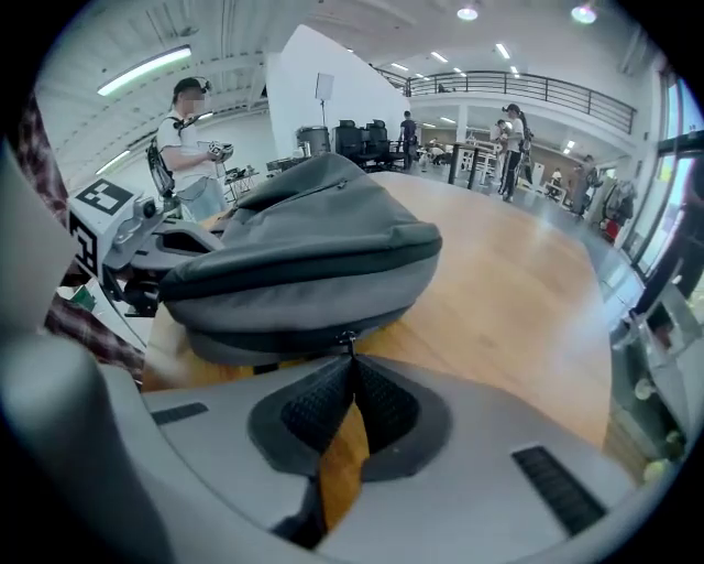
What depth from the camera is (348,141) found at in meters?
2.71

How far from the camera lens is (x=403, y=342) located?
156 millimetres

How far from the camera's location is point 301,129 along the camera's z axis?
2.31 meters
